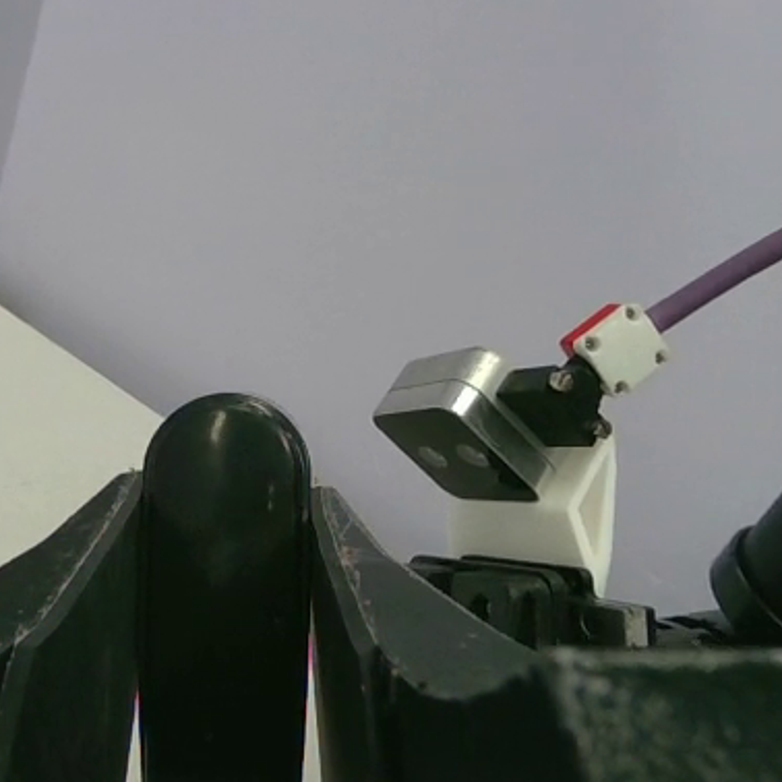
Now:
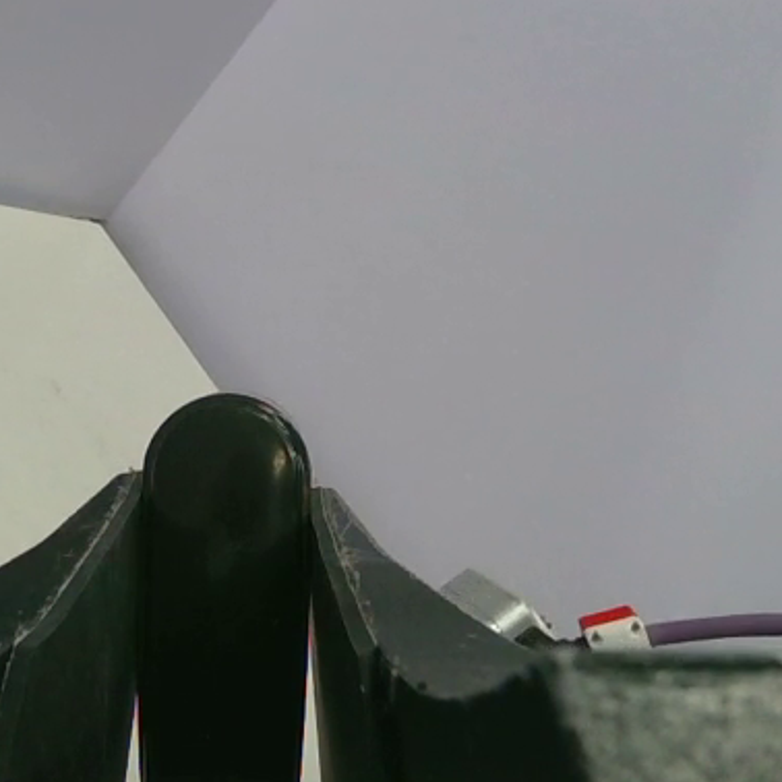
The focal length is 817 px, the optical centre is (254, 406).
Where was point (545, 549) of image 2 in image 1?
hidden
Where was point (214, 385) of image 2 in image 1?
[159, 416]
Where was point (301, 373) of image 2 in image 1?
[245, 369]
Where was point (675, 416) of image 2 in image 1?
[669, 282]
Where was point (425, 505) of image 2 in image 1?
hidden
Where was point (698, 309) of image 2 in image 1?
[655, 153]
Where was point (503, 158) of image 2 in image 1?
[374, 56]
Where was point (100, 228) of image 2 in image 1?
out of view
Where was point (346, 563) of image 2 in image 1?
on the gripper
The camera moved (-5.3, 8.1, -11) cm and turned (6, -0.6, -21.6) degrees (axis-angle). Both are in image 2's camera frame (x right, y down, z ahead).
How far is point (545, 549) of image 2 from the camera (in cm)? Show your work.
In image 1: hidden, so can't triangulate
Estimated depth: about 77.0 cm
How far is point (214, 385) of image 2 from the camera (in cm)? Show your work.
In image 1: (159, 416)
Lens distortion: small
With the camera's turn undone = (159, 416) rotated by (-6, 0.6, 21.6) degrees = (154, 466)
Parallax in y = 466 - 385 = 81 px
Pixels from centre = 466 - 406 = 60 px
Depth = (focal length * move down - pixels from centre * move ahead) / parallax = (817 * 8.1 - 60 * (-11)) / 81 = (6617.7 - (-660)) / 81 = 7277.7 / 81 = 89.8 cm
